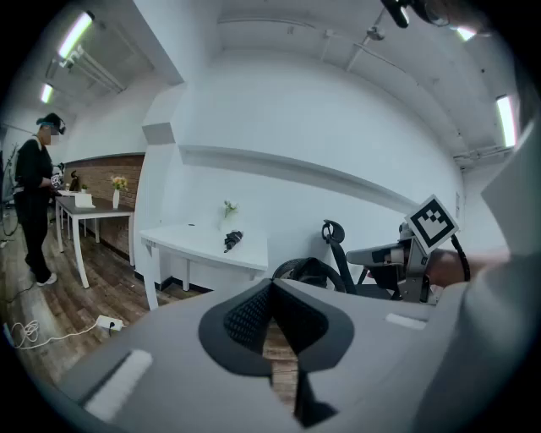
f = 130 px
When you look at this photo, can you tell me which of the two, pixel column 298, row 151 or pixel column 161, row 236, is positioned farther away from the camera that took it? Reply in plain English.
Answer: Pixel column 298, row 151 is further.
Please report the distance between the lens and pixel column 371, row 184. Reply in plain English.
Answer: I'd estimate 1100 mm.
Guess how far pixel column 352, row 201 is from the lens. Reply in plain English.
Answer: It's roughly 1191 mm from the lens.
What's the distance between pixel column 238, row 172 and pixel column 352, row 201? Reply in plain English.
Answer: About 1183 mm.
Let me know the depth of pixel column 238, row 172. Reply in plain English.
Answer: Depth: 1144 mm.
